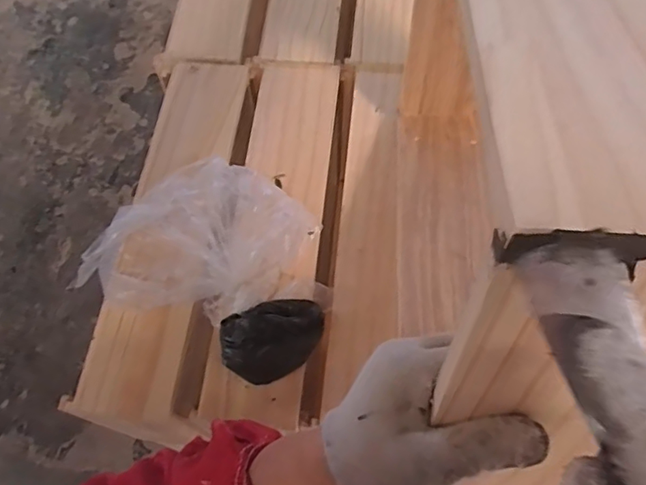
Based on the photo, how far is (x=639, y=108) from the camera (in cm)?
19.9

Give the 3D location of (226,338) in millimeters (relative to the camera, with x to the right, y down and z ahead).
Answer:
(-92, 91, 501)

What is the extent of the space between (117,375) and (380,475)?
0.35 meters

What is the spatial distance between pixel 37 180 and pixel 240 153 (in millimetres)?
1386

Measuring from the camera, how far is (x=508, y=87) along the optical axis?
20.7 centimetres

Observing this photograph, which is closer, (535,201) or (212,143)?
(535,201)

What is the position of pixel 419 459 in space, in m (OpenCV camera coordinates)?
(0.044, 0.099, 0.243)

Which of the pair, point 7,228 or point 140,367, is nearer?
point 140,367

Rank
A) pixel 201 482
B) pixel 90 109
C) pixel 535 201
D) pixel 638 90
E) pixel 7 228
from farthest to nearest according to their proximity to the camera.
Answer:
pixel 90 109 > pixel 7 228 > pixel 201 482 > pixel 638 90 > pixel 535 201

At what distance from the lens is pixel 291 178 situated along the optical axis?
2.026ft

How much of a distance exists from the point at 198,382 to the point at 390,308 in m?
0.21

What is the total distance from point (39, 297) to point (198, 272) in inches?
50.80

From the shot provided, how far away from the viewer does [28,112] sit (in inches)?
72.60

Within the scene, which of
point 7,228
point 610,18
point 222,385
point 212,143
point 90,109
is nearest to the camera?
point 610,18

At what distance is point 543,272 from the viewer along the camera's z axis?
15.2 centimetres

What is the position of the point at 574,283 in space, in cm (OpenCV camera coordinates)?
(6.8, 1.1, 15.0)

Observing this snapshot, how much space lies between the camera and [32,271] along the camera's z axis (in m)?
1.62

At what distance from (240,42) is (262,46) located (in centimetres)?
3.3

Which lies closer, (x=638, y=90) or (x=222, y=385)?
(x=638, y=90)

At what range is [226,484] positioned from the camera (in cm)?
28.9

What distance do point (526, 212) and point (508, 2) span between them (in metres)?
0.14

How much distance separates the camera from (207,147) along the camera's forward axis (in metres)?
0.65

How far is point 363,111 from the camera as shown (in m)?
0.66
